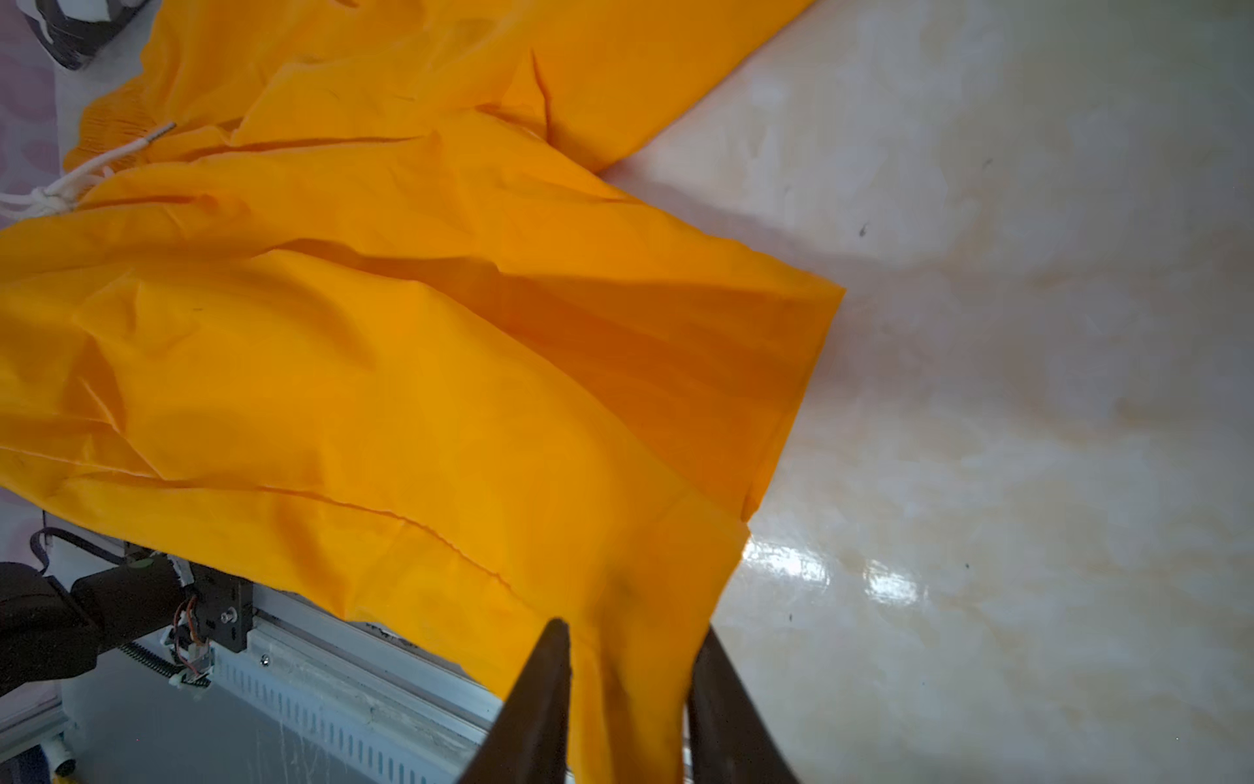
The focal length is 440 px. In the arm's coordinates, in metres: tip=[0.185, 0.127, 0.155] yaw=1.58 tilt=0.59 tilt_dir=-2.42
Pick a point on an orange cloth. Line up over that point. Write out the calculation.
Orange cloth: at (381, 368)
Where the gripper would land: (618, 641)
Gap right in the picture ≈ -0.160 m
Gap up in the picture ≈ 0.055 m
Picture right, in the arm's axes = (cos(yaw), sin(yaw)) = (cos(1.58), sin(1.58)) = (-0.009, 1.000)
Picture up, in the arm's axes = (-sin(yaw), cos(yaw)) = (-1.000, -0.009)
Move = gap right * picture right + gap up * picture up = -0.160 * (-0.009, 1.000) + 0.055 * (-1.000, -0.009) = (-0.054, -0.160) m
Goal = tip + move = (0.185, 0.127) + (-0.054, -0.160) = (0.131, -0.033) m
Distance to move = sqrt((-0.054)^2 + (-0.160)^2) = 0.169 m
Already lined up (within 0.02 m)? 0.169 >= 0.02, so no
